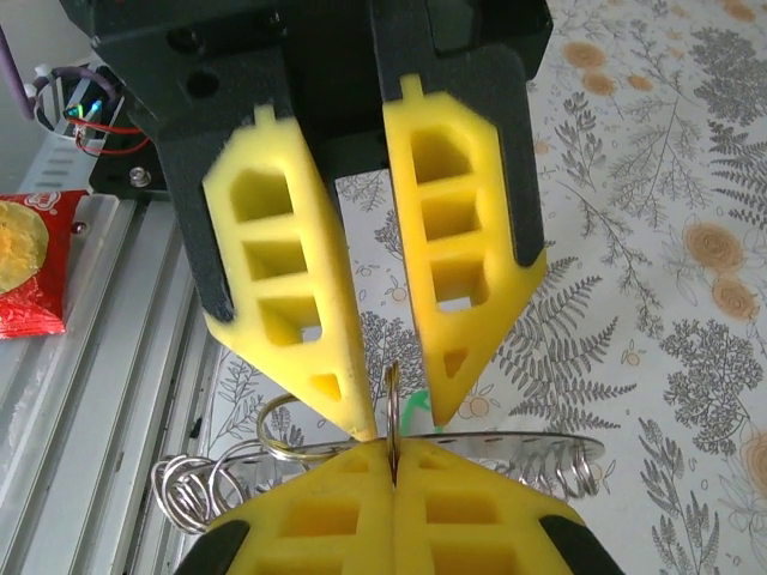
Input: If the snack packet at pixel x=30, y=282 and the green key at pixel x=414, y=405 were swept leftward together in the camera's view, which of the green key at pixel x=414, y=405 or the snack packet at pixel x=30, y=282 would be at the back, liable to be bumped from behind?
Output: The green key.
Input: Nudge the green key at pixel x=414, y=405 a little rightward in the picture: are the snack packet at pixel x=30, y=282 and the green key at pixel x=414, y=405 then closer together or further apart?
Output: Further apart.
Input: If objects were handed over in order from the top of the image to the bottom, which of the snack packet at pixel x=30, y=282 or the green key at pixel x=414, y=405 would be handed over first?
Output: The snack packet.
